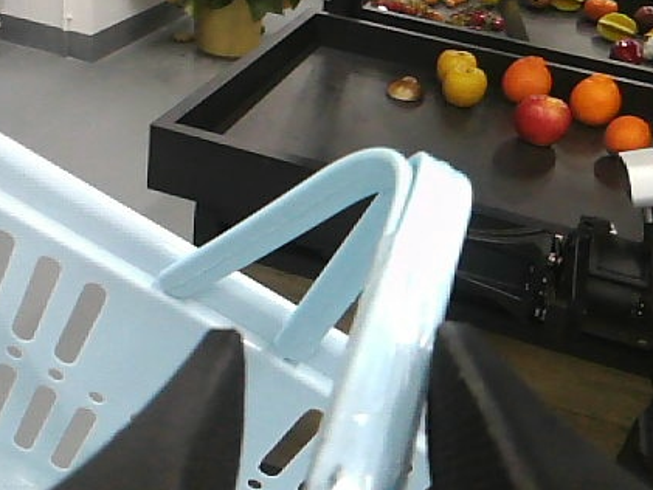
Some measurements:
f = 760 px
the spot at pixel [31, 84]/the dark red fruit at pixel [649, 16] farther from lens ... The spot at pixel [31, 84]
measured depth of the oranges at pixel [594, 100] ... 1.38 m
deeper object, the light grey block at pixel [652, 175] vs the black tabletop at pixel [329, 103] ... The black tabletop
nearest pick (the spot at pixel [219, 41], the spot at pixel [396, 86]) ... The spot at pixel [396, 86]
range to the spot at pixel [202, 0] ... 2.95 m
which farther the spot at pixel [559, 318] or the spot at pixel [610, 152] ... The spot at pixel [610, 152]
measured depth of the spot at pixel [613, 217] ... 1.13 m
